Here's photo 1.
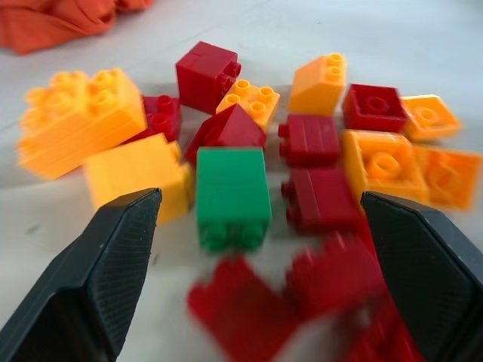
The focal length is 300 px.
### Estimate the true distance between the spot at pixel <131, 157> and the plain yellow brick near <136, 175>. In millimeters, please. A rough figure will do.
11

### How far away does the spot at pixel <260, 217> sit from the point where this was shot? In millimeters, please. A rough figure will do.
120

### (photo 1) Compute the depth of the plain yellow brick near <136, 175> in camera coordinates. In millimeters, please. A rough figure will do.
135

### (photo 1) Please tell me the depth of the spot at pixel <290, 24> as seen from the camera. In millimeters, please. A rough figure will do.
281

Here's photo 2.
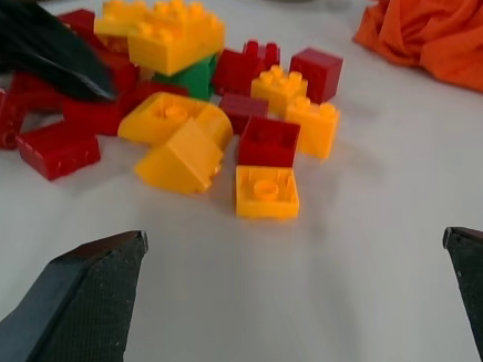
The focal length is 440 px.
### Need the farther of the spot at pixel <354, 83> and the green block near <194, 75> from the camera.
spot at pixel <354, 83>

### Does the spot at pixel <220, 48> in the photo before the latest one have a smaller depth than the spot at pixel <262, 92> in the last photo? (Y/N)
Y

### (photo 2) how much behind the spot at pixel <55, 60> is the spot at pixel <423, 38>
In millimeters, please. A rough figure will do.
151

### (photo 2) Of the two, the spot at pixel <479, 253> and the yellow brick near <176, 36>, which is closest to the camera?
spot at pixel <479, 253>

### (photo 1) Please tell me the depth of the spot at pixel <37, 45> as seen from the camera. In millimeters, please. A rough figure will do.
236

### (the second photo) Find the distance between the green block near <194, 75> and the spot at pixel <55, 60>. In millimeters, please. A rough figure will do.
89

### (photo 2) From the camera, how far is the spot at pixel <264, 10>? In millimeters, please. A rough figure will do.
518

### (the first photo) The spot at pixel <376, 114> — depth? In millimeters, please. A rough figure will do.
177

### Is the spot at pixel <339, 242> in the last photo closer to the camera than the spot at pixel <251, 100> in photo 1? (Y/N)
N

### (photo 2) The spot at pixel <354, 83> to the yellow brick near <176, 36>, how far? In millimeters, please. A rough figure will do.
173

